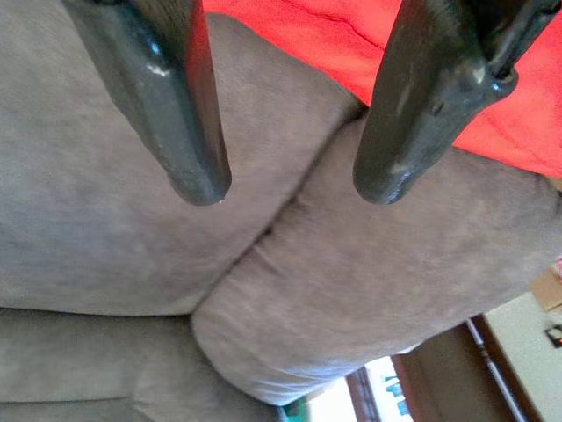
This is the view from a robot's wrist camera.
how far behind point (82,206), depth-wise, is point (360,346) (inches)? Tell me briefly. Relative to point (82,206), point (360,346) is further back by 4.1 in.
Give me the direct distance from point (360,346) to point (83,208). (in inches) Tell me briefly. Point (83,208) lies at a distance from point (360,346) of about 14.4 in.
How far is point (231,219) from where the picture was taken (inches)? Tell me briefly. From the lens, point (231,219) is about 16.2 in away.
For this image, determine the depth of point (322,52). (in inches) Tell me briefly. Point (322,52) is at a depth of 8.2 in.
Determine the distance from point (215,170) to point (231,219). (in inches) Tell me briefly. Measured point to point, point (215,170) and point (231,219) are 13.0 in apart.
